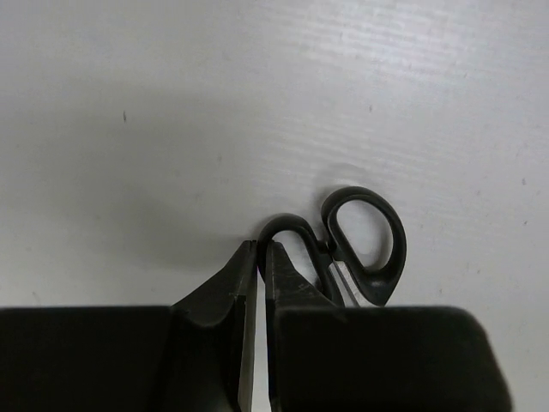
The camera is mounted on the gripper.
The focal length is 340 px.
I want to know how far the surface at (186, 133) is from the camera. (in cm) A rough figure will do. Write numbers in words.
Thirteen centimetres.
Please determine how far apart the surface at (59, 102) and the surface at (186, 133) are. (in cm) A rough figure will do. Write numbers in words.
Five centimetres.
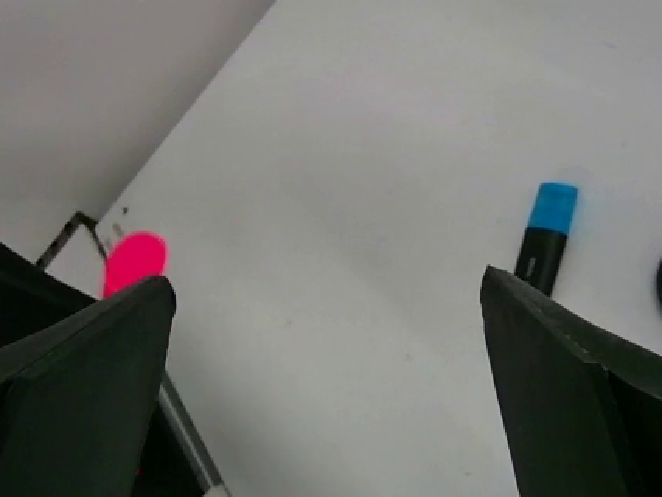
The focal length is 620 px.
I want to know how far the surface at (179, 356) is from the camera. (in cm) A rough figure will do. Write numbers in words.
Fifty-five centimetres.
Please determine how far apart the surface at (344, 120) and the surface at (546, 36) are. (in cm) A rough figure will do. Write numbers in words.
Eighteen centimetres.
